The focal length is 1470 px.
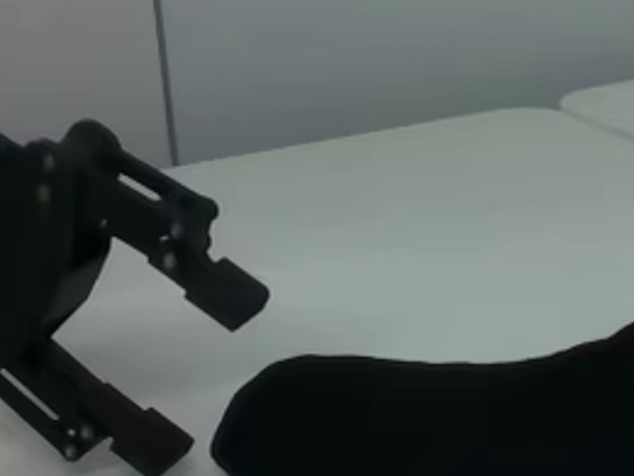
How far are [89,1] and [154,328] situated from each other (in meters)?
0.29

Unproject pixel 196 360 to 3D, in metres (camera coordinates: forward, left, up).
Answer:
(0.561, 0.045, -0.045)

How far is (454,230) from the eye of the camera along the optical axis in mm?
666

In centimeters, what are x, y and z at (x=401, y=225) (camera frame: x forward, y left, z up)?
(68.0, -3.9, 0.6)

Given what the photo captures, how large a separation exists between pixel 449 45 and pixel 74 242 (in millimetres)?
505

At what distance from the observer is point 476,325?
0.57 metres

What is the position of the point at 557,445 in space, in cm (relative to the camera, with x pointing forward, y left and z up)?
(45.7, -7.4, -6.4)

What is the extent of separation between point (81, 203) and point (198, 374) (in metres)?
0.13

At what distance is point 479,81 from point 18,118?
0.28 meters

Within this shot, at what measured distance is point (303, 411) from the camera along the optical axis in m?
0.48

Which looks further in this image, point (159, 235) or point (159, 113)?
point (159, 113)

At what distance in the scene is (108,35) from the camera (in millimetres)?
829

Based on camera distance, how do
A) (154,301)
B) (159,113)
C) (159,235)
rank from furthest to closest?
(159,113)
(154,301)
(159,235)

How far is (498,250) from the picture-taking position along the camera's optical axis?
638 millimetres

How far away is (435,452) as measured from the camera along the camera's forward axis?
1.501ft

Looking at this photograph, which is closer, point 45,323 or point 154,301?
point 45,323

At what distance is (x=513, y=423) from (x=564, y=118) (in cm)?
38.7

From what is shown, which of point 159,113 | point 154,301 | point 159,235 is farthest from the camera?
point 159,113

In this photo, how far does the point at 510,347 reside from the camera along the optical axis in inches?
21.36

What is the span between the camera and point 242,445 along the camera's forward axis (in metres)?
0.47

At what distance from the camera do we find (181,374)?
1.797ft
